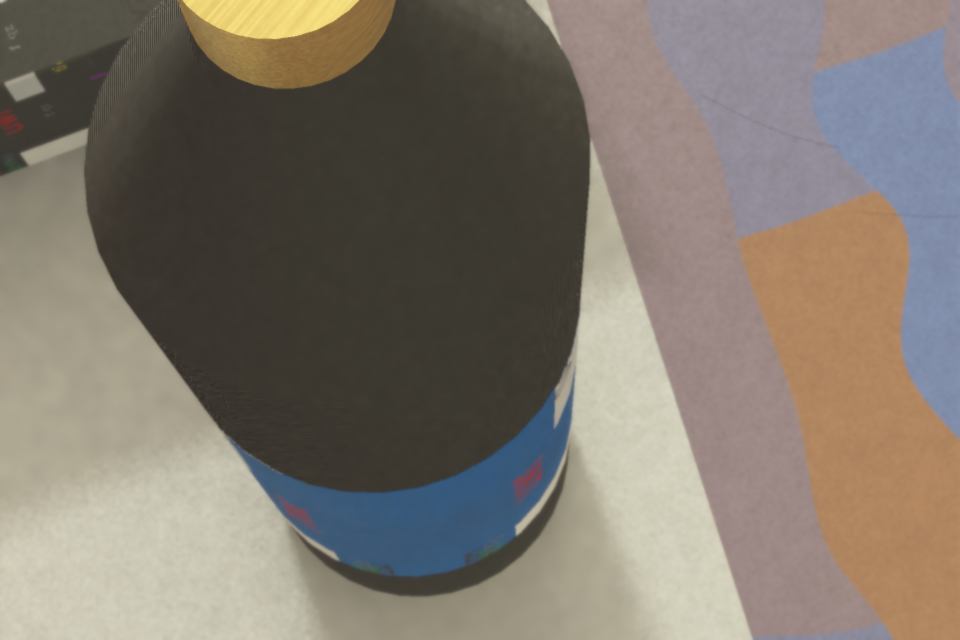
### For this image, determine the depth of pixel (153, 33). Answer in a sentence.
The depth is 28.9 cm.

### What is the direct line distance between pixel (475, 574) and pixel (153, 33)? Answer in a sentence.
That's roughly 25.3 cm.

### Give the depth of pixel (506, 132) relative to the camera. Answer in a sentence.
It's 28.8 cm away.

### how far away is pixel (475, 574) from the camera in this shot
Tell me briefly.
Roughly 50.7 cm.

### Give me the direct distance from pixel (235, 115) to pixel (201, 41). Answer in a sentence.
It comes to 1.7 cm.

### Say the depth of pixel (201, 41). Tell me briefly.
Maybe 24.8 cm.

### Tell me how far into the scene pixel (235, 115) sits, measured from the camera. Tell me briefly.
Around 26.2 cm.

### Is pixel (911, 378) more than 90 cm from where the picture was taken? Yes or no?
No.

